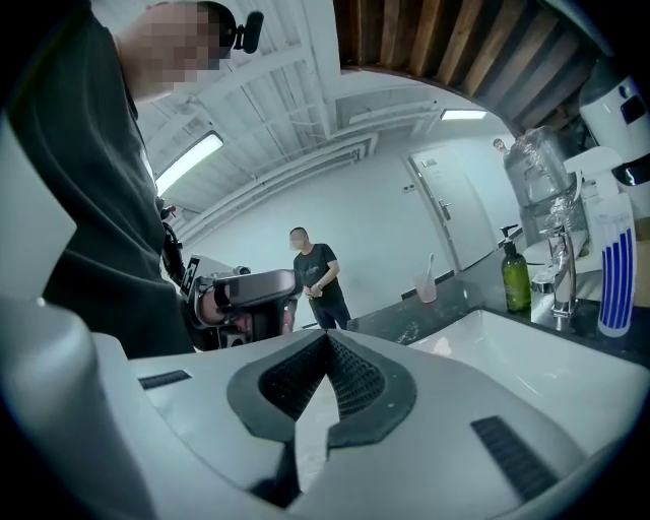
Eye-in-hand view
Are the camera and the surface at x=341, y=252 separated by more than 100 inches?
no
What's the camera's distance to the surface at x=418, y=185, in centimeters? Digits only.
209.2
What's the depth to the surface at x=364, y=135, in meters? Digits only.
1.769
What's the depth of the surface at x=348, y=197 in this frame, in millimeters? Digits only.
2224
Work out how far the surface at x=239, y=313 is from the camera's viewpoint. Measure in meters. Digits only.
0.168
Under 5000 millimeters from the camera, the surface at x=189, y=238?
yes
